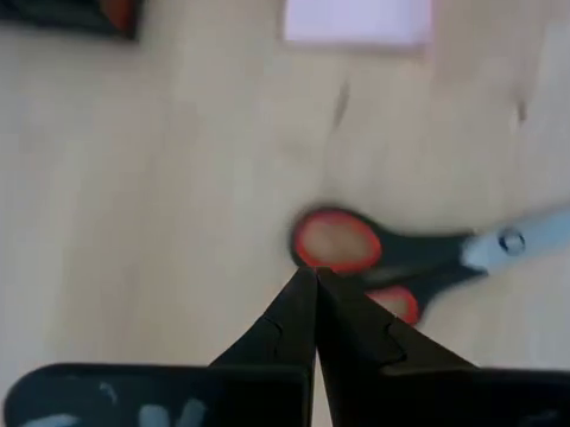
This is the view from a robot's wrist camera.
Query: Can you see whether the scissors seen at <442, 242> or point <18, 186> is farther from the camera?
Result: Point <18, 186> is further.
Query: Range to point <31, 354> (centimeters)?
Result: 22.5cm.
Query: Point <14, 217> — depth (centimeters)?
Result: That's 22.9cm.
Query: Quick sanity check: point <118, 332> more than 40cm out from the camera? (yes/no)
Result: No.
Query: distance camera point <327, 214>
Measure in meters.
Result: About 0.205m from the camera.
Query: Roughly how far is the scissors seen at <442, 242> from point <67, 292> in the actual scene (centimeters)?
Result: Best guess: 21.4cm.
